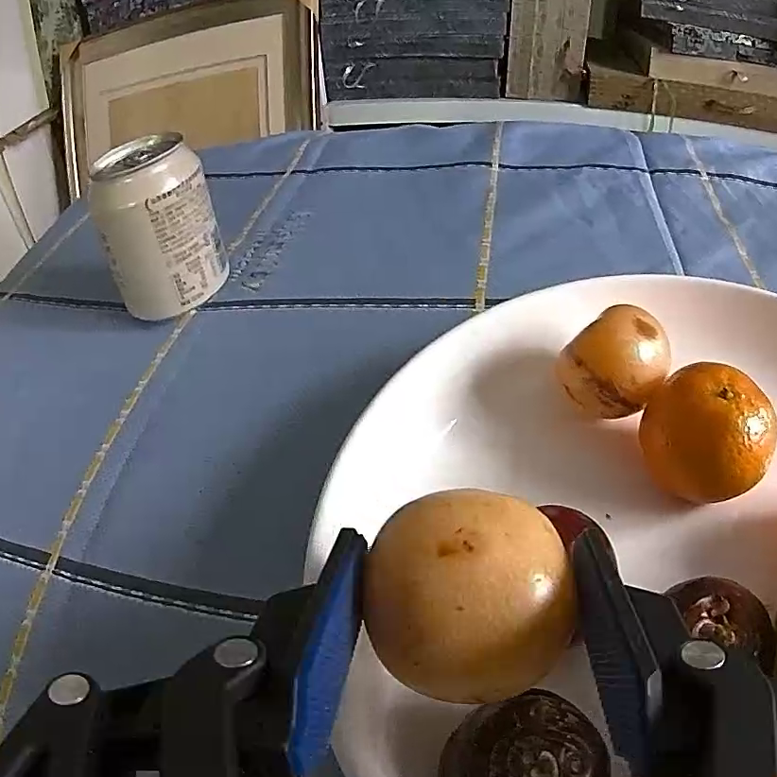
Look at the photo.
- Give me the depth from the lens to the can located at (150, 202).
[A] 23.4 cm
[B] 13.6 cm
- A
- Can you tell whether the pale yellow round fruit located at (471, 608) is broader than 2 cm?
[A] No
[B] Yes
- B
